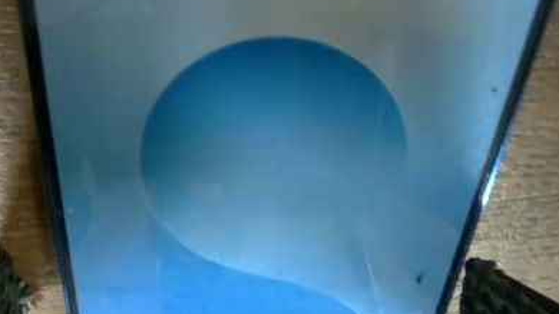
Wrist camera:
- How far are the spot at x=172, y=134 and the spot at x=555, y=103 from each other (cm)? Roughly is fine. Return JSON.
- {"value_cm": 7}
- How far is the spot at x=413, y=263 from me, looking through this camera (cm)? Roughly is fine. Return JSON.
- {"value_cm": 10}
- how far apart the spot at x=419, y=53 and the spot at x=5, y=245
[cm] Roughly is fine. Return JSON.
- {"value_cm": 9}
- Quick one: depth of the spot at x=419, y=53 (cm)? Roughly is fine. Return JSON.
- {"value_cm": 8}
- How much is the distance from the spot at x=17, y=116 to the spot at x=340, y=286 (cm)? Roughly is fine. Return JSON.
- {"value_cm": 7}
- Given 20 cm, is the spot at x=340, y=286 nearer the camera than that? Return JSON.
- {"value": true}
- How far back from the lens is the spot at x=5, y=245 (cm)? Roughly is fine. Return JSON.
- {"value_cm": 9}
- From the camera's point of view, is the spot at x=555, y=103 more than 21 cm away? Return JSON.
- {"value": false}
